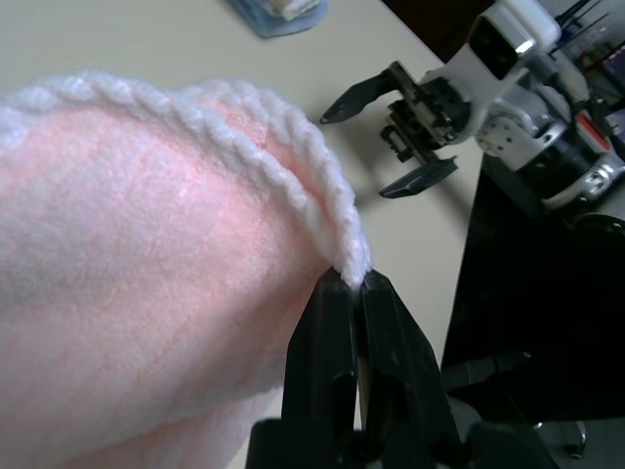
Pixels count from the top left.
**Question:** What's the length of the vector from the hem near (293, 166) to the surface at (168, 397) in millimeters? Tell me briefly.
**Answer:** About 87 millimetres, straight-line.

**Question:** I want to know how far the hem near (293, 166) is from the camera. Use millimeters. Tell me briefly.
**Answer:** The camera is 129 millimetres from the hem near (293, 166).

**Question:** How far into the scene is the surface at (273, 208), counting from the camera in millimeters? Tell me briefly.
**Answer:** It's 130 millimetres away.

